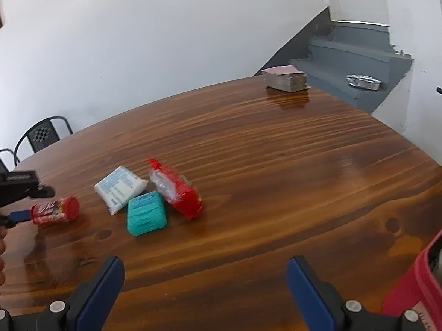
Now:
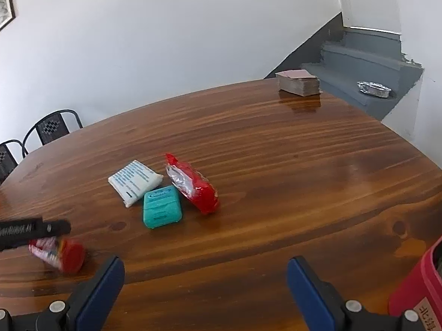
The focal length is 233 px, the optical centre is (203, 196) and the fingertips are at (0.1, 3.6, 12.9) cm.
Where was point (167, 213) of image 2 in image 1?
[151, 219]
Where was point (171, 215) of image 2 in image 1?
[155, 221]
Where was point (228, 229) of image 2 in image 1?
[213, 234]
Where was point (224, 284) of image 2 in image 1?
[209, 291]
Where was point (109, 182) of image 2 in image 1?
[95, 189]
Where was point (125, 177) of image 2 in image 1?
[110, 184]
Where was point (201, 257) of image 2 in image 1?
[186, 264]
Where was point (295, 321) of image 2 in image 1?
[283, 327]
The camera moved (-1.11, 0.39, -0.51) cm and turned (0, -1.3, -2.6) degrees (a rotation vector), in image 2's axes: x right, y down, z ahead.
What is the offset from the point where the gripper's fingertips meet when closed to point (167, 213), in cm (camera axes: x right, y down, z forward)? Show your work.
Match in image 1: (151, 219)
Lens distortion: too large to triangulate
Depth by eye: about 23.0 cm
Right of the camera = (x - centre x) * depth / focal length = (167 - 203) * 23.0 / 233 = -3.6 cm
Down from the camera = (y - centre y) * depth / focal length = (213 - 196) * 23.0 / 233 = 1.7 cm
Offset = (right, down, depth) - fingertips = (-3.6, 1.7, 23.0) - (0.1, 3.6, 12.9) = (-3.7, -1.9, 10.1) cm
Would the fingertips close on that exact spot? no
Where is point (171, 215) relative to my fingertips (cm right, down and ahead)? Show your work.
Match in image 1: (155, 221)
Lens distortion: small
With the camera's turn undone = (155, 221) rotated by (0, 1.3, 2.6) degrees = (159, 219)
Disparity in x = 159 - 171 = -12 px
Pixels from centre = 159 - 203 = -44 px
Depth = (focal length * move right - pixels from centre * move ahead) / disparity = (233 * (-1.11) - (-44) * (-0.51)) / (-12) = (-258.63 - 22.44) / (-12) = -281.07 / (-12) = 23.4 cm
Right of the camera = (x - centre x) * depth / focal length = (171 - 203) * 23.4 / 233 = -3.2 cm
Down from the camera = (y - centre y) * depth / focal length = (215 - 196) * 23.4 / 233 = 1.9 cm
Offset = (right, down, depth) - fingertips = (-3.2, 1.9, 23.4) - (0.1, 3.6, 12.9) = (-3.3, -1.7, 10.5) cm
Would the fingertips close on that exact spot? no
